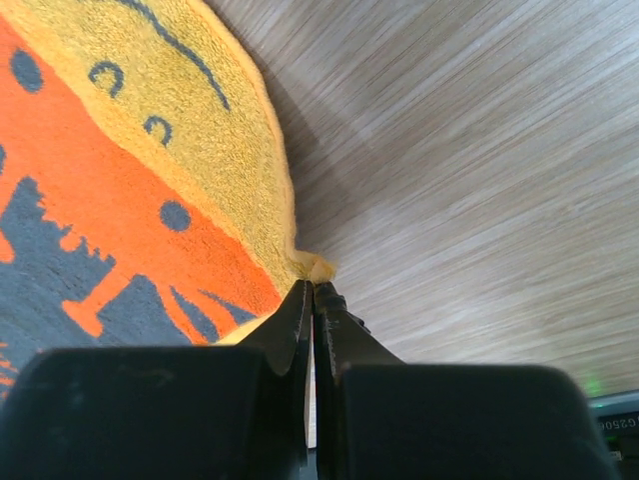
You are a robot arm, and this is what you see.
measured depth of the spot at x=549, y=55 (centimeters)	11.7
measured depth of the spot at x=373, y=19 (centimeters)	12.7
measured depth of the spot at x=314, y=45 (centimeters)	13.7
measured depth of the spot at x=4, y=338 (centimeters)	33.9
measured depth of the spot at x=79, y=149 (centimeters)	20.0
